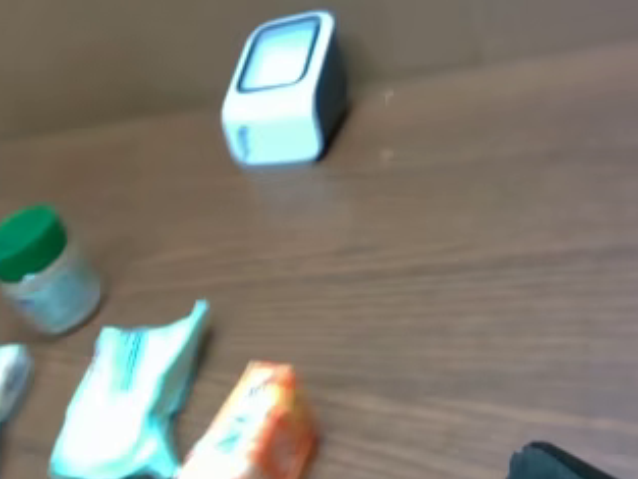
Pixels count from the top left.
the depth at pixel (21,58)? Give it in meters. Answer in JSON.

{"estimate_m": 0.819}

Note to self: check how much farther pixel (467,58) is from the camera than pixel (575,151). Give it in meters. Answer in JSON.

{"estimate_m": 0.147}

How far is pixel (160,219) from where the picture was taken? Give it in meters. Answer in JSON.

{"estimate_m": 0.585}

